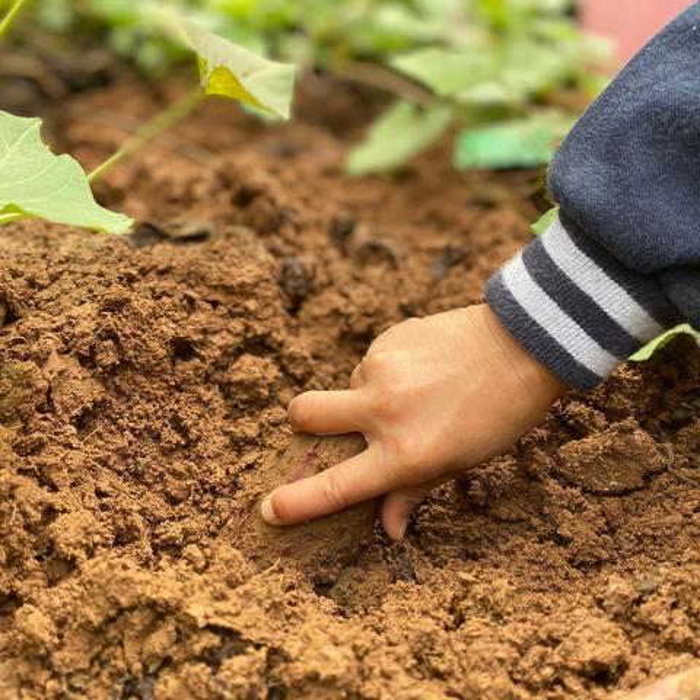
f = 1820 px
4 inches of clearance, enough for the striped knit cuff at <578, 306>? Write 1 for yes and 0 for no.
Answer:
1
